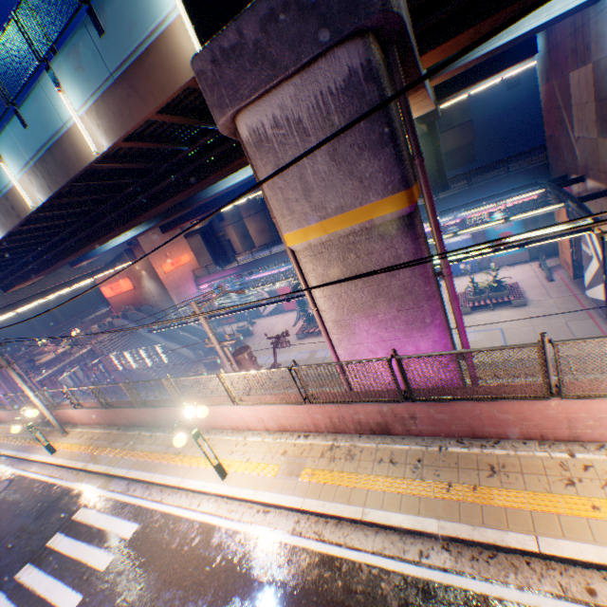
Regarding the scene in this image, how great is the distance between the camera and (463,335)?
314 inches

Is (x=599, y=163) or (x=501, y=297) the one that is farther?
(x=501, y=297)

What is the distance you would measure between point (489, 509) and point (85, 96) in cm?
1394

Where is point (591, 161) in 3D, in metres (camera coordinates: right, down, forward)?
(13.83, -6.81, 14.59)

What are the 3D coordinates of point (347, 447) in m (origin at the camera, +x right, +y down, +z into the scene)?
(1.08, 3.53, 7.46)

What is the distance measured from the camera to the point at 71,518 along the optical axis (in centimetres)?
941

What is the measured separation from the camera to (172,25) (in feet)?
23.2

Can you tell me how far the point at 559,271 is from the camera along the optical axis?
21.8 m

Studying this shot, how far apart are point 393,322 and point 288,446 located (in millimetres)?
4354

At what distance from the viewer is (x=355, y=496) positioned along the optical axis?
6258 millimetres

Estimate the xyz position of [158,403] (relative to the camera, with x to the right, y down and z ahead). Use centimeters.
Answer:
(-543, 376, 1139)

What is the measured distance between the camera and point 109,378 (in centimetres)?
3194

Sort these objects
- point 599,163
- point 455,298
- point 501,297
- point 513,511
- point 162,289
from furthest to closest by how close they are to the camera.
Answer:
point 162,289 → point 501,297 → point 599,163 → point 455,298 → point 513,511

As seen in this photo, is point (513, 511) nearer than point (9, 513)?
Yes

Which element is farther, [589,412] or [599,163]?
[599,163]

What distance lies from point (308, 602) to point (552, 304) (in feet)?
69.3

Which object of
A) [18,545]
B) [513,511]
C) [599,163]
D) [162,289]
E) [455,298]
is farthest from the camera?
[162,289]

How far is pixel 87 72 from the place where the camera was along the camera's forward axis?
845 cm

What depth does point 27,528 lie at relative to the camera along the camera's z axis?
9781 millimetres

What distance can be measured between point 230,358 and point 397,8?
10744mm

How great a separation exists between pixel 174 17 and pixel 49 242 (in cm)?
1694

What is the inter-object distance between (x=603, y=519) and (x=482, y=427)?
198cm

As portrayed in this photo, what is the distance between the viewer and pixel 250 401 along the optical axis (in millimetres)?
8695
